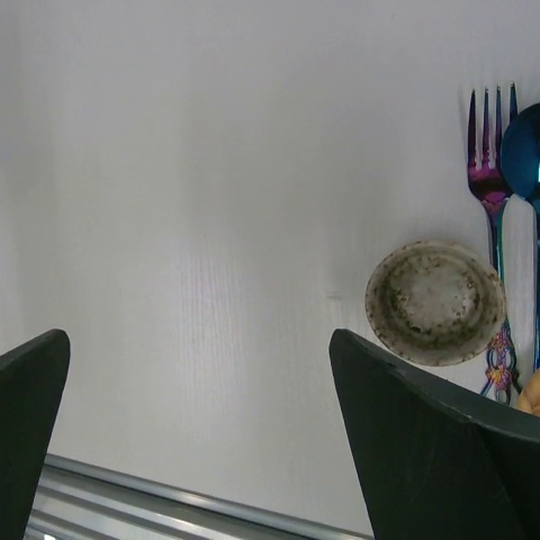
(1) So that the arms' paths don't cross, which object should the right-hand arm in the image handle, the blue spoon at pixel (538, 156) or the rail at pixel (187, 506)?
Solution: The blue spoon.
(2) With a horizontal ruler's zero at the left edge of the photo, which has the smaller reading, the cup at pixel (434, 304) or the rail at pixel (187, 506)?
Solution: The rail.
(3) Looking from the bottom of the picture upward, is the cup at pixel (434, 304) seen earlier than the blue spoon at pixel (538, 156)?
Solution: Yes.
(4) If a gradient fades the image to black at its top edge, which of the cup at pixel (434, 304) or the blue spoon at pixel (538, 156) would be dimmed more?
Solution: The blue spoon.
(5) If the image gets a direction arrow showing which way the gripper must move to reach the blue spoon at pixel (538, 156), does it point left or right?
Solution: Right.
